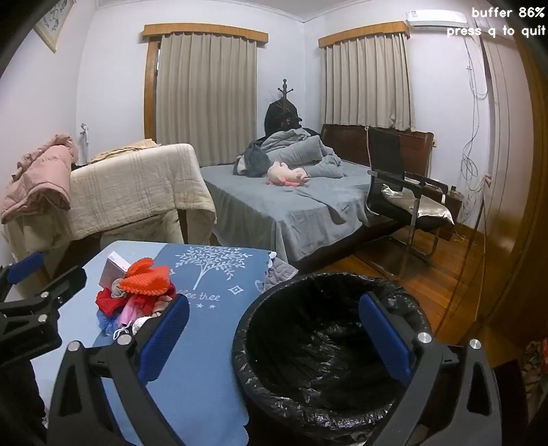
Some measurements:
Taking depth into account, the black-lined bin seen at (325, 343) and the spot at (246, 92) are 3.19 m apart.
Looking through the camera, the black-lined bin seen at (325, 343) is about 0.44 m away.
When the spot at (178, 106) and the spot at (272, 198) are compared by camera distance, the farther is the spot at (178, 106).
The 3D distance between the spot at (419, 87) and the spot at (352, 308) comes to 2.71 m.
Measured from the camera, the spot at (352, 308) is 0.43 m away.
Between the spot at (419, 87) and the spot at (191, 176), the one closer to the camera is the spot at (191, 176).
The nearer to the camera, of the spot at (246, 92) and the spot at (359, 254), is the spot at (359, 254).
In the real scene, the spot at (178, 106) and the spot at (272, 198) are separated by 2.15 m, point to point.
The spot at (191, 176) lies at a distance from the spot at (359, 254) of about 1.25 m.
